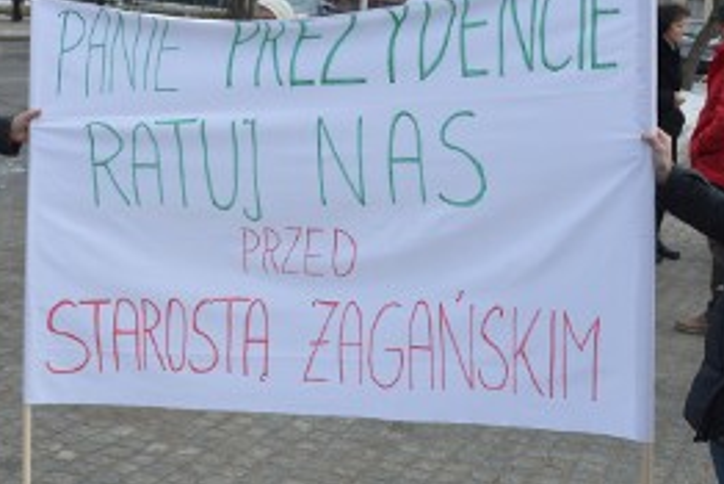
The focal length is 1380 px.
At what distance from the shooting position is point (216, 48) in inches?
163

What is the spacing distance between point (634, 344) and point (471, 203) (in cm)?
59

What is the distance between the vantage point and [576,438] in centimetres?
589

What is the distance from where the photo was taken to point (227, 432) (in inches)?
222

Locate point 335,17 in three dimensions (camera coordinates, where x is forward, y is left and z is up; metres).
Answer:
(3.96, 0.08, 0.64)

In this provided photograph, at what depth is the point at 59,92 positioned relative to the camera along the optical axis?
164 inches

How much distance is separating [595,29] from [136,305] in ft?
5.09

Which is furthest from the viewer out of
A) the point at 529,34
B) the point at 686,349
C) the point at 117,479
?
the point at 686,349

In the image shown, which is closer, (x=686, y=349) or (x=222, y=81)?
(x=222, y=81)

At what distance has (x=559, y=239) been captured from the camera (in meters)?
3.77

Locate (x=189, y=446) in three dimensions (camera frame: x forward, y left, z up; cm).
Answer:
(544, 68, -81)

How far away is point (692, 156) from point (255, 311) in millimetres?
4088

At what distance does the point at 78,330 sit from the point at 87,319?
0.04m

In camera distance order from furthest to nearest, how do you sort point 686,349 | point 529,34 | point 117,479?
point 686,349, point 117,479, point 529,34

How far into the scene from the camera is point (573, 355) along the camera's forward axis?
380 cm

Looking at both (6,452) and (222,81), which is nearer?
(222,81)

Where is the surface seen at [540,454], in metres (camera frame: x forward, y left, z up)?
(5.64, -0.73, -0.87)

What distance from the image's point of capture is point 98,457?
523 centimetres

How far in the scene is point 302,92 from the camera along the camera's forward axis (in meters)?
4.02

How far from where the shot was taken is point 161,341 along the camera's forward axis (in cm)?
407

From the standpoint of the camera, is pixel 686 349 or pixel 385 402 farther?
pixel 686 349

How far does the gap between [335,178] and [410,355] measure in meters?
0.55

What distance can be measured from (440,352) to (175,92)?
43.9 inches
